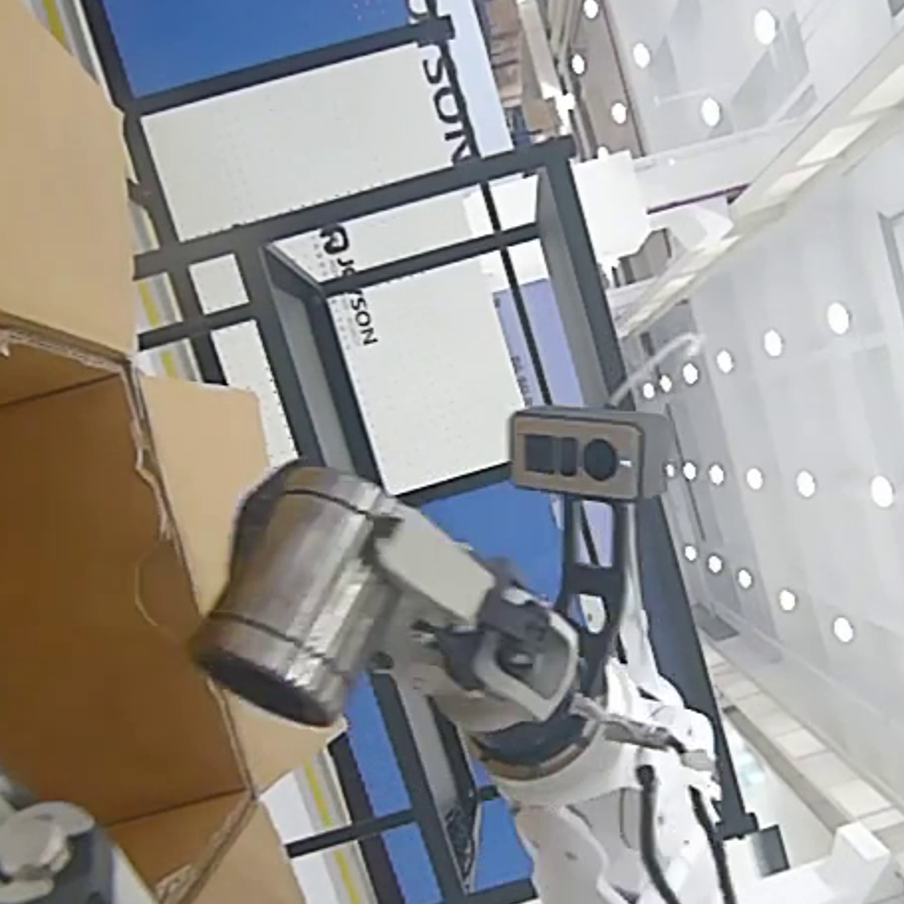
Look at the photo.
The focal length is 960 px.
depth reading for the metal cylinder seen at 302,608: 29 centimetres
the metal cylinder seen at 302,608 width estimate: 5 centimetres
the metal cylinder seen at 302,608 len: 8 centimetres
